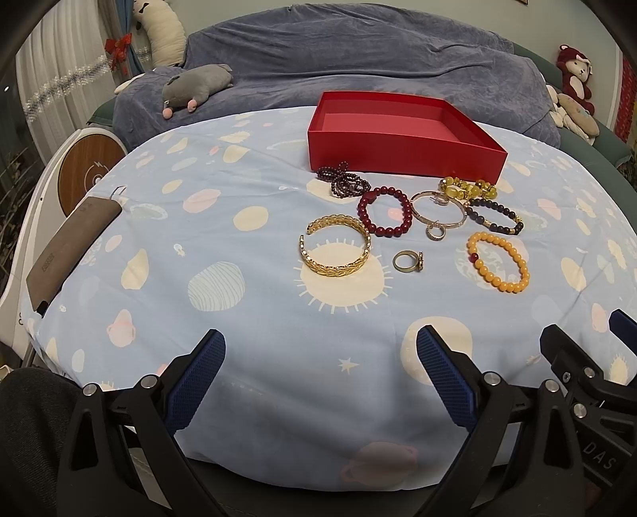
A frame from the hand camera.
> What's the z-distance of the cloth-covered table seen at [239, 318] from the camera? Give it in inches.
roughly 6.2 inches
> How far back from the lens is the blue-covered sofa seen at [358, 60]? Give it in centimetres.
roughly 93.5 centimetres
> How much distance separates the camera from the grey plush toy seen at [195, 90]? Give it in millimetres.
roughly 787 millimetres
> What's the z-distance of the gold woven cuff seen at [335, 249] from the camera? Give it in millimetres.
roughly 192 millimetres
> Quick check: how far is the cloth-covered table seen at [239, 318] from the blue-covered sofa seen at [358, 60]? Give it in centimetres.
roughly 133.3 centimetres
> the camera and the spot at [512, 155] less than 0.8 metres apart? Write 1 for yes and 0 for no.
1
